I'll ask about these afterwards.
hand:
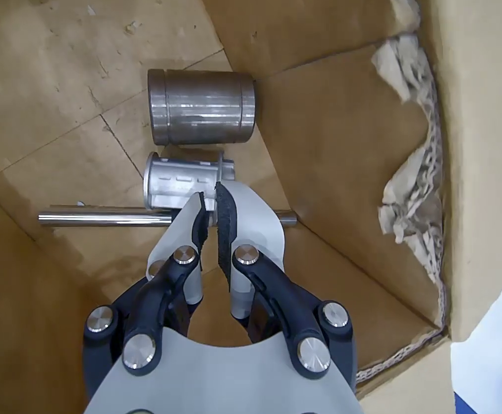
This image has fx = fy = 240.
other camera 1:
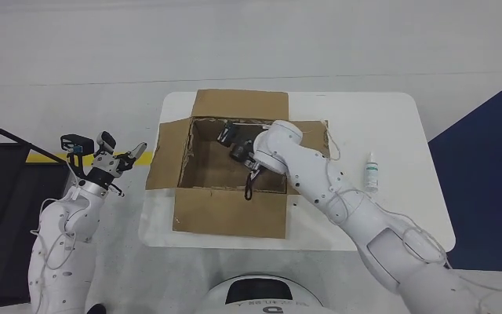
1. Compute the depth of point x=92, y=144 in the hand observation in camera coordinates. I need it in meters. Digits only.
0.171
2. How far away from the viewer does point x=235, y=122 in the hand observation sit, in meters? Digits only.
0.156
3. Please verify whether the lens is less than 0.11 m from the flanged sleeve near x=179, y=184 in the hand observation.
No.
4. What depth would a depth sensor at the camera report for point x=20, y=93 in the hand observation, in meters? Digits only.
0.144
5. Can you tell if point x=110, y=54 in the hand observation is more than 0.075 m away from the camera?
Yes.
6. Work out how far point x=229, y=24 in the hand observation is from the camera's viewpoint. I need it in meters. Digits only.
0.150
